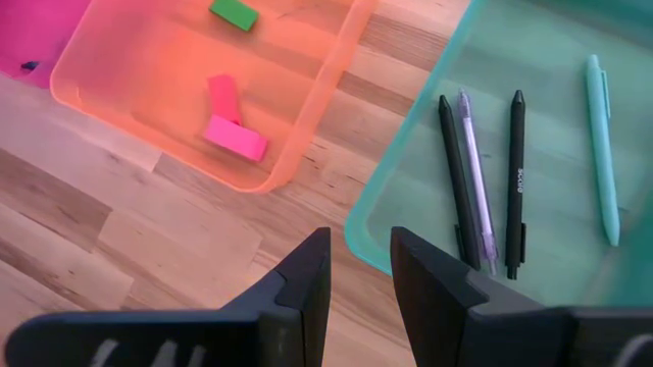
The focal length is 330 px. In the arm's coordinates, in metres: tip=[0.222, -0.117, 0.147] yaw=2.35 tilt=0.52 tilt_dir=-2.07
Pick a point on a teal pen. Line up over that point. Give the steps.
Teal pen: pixel (597, 80)
Spot straight below the gripper: (377, 234)
Offset right in the picture ≈ 0.172 m
Offset up in the picture ≈ 0.121 m
Picture right, in the arm's axes = (cos(yaw), sin(yaw)) = (cos(2.35), sin(2.35)) = (-0.703, 0.711)
Picture up, in the arm's axes = (-sin(yaw), cos(yaw)) = (-0.711, -0.703)
Move = offset right × picture right + offset up × picture up = 0.172 × (-0.703, 0.711) + 0.121 × (-0.711, -0.703) = (-0.207, 0.037) m
New position = tip + move = (0.222, -0.117) + (-0.207, 0.037) = (0.015, -0.080) m
Length of the move = √((-0.207)² + 0.037²) = 0.210 m
Lined up before the move (within 0.02 m)? 0.210 ≥ 0.02, so no
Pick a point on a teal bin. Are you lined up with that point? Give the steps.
Teal bin: pixel (524, 41)
Spot straight below the gripper: (377, 234)
Offset right in the picture ≈ 0.122 m
Offset up in the picture ≈ 0.159 m
Picture right, in the arm's axes = (cos(yaw), sin(yaw)) = (cos(2.35), sin(2.35)) = (-0.703, 0.711)
Picture up, in the arm's axes = (-sin(yaw), cos(yaw)) = (-0.711, -0.703)
Move = offset right × picture right + offset up × picture up = 0.122 × (-0.703, 0.711) + 0.159 × (-0.711, -0.703) = (-0.199, -0.025) m
New position = tip + move = (0.222, -0.117) + (-0.199, -0.025) = (0.023, -0.142) m
Length of the move = √((-0.199)² + (-0.025)²) = 0.201 m
Lined up (within 0.02 m)? 0.201 ≥ 0.02, so no
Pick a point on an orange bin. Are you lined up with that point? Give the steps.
Orange bin: pixel (148, 47)
Spot straight below the gripper: (377, 234)
Offset right in the picture ≈ -0.212 m
Offset up in the picture ≈ 0.173 m
Picture right, in the arm's axes = (cos(yaw), sin(yaw)) = (cos(2.35), sin(2.35)) = (-0.703, 0.711)
Picture up, in the arm's axes = (-sin(yaw), cos(yaw)) = (-0.711, -0.703)
Move = offset right × picture right + offset up × picture up = -0.212 × (-0.703, 0.711) + 0.173 × (-0.711, -0.703) = (0.026, -0.272) m
New position = tip + move = (0.222, -0.117) + (0.026, -0.272) = (0.248, -0.389) m
Length of the move = √(0.026² + (-0.272)²) = 0.273 m
Lined up (within 0.02 m)? 0.273 ≥ 0.02, so no
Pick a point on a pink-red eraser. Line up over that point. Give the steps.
Pink-red eraser: pixel (225, 134)
Spot straight below the gripper: (377, 234)
Offset right in the picture ≈ -0.125 m
Offset up in the picture ≈ 0.083 m
Picture right, in the arm's axes = (cos(yaw), sin(yaw)) = (cos(2.35), sin(2.35)) = (-0.703, 0.711)
Picture up, in the arm's axes = (-sin(yaw), cos(yaw)) = (-0.711, -0.703)
Move = offset right × picture right + offset up × picture up = -0.125 × (-0.703, 0.711) + 0.083 × (-0.711, -0.703) = (0.029, -0.147) m
New position = tip + move = (0.222, -0.117) + (0.029, -0.147) = (0.251, -0.264) m
Length of the move = √(0.029² + (-0.147)²) = 0.150 m
Lined up before the move (within 0.02 m)? 0.150 ≥ 0.02, so no
